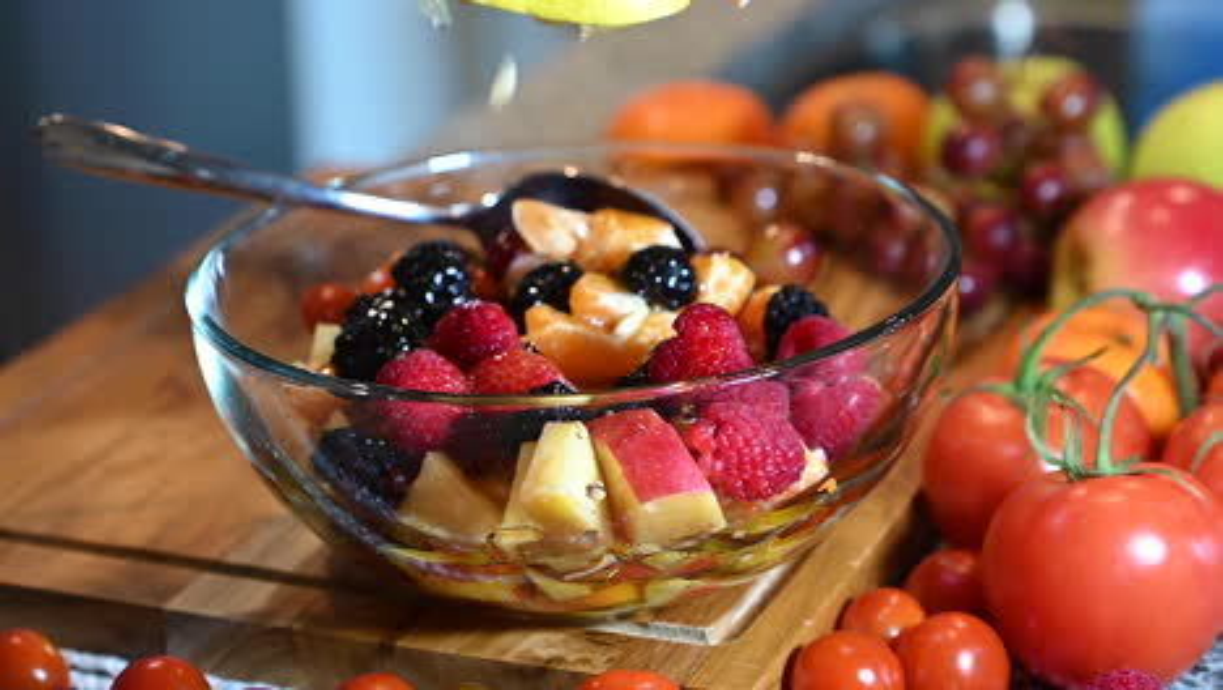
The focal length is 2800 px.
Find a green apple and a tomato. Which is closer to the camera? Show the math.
Green apple: pixel (1030, 103), depth ≈ 106.0 cm
Tomato: pixel (1007, 450), depth ≈ 77.5 cm
Depths: 77.5 < 106.0
Answer: tomato
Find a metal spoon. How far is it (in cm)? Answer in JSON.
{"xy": [291, 189], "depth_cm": 83.4}
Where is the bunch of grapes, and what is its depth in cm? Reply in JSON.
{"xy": [1015, 173], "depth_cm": 99.9}
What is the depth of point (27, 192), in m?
1.451
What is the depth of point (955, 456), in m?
0.784
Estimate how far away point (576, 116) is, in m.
1.155
